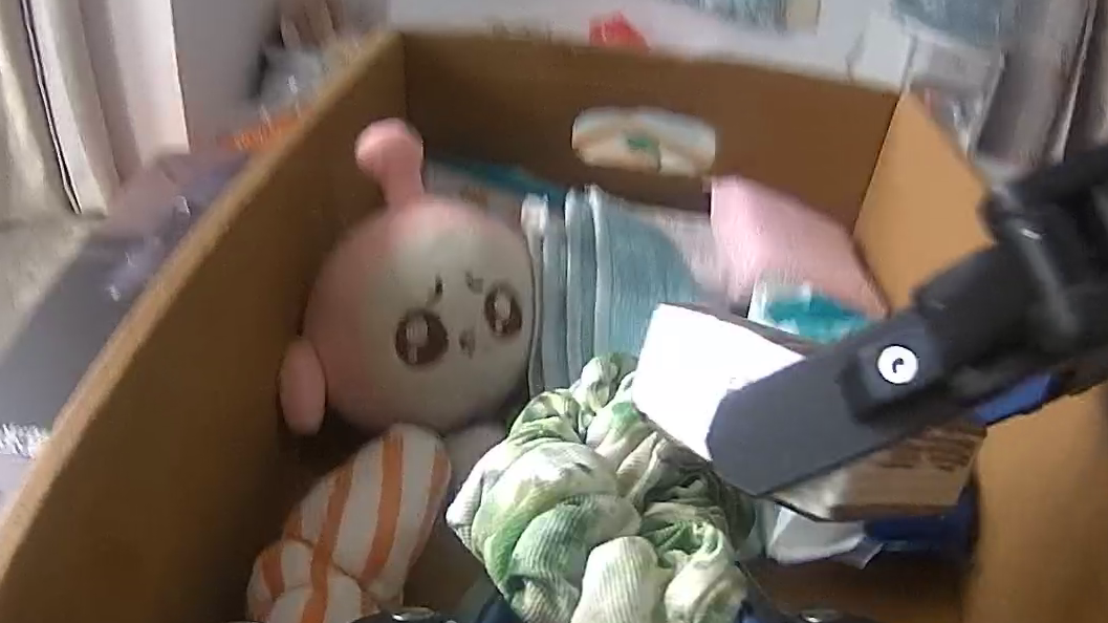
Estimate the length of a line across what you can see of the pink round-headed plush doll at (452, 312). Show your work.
Real size ≈ 7.0 cm
Edge pixels: (322, 268), (530, 338)
Size in pixels = √((530 − 322)² + (338 − 268)²) = 219 px
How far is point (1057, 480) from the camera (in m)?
0.209
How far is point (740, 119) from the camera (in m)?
0.372
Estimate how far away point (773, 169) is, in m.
0.391
